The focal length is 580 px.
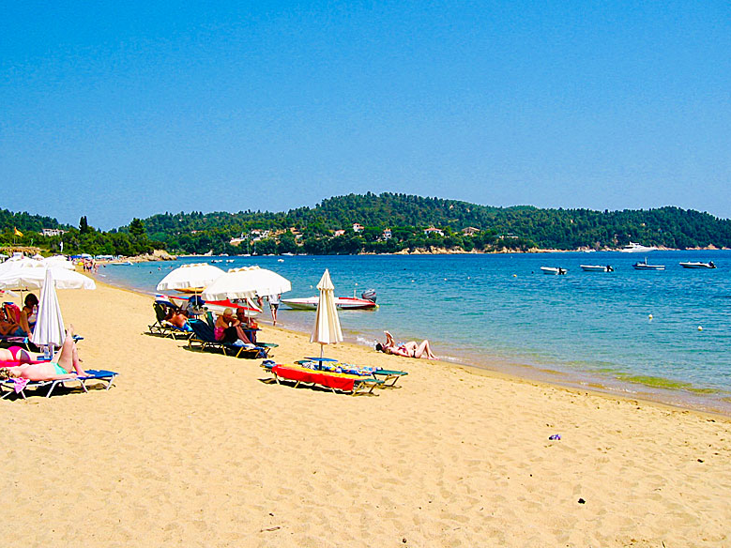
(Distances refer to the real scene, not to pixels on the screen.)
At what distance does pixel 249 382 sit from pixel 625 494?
6262mm

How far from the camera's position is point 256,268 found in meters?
14.1

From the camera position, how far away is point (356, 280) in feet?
197

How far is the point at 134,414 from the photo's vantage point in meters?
7.48

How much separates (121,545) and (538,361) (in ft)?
41.5

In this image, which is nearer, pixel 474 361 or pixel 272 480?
pixel 272 480

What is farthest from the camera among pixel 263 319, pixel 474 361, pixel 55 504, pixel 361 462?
pixel 263 319

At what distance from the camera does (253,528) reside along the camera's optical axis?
14.8 ft

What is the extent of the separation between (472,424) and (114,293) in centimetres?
3095

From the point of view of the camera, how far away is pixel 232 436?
676cm

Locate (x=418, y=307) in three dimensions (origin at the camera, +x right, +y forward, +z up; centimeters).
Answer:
(274, 2983, -171)

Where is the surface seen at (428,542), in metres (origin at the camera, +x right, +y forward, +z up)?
(0.48, 4.44, -2.05)

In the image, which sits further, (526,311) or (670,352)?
(526,311)

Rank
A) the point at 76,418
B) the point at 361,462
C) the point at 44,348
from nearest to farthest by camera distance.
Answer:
the point at 361,462, the point at 76,418, the point at 44,348

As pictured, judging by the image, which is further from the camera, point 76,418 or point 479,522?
point 76,418

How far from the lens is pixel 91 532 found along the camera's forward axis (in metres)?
4.32

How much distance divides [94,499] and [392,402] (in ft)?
16.1

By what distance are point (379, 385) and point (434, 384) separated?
3.73 ft

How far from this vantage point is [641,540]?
4601 mm

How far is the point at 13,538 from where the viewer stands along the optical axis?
13.6 ft

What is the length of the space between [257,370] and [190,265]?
592 cm

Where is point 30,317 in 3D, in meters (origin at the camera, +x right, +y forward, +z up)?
(-7.26, 12.52, -0.95)

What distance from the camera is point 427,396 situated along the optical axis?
9.54 metres
